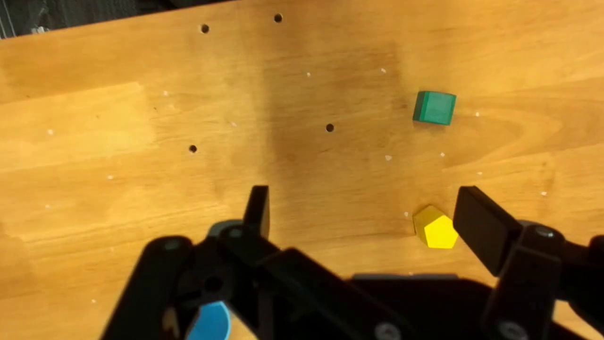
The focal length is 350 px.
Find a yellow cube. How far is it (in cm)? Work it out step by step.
Location: (435, 232)
Edges: (422, 209), (448, 248)
Size in the image = √((448 − 422)² + (248 − 209)²) = 47 px
Actual size ≈ 5.2 cm
Depth = focal length × actual size ÷ size in the image = 350 × 5.2 ÷ 47 = 38.7 cm
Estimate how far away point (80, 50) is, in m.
0.392
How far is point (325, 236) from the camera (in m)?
0.411
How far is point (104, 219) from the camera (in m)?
0.417
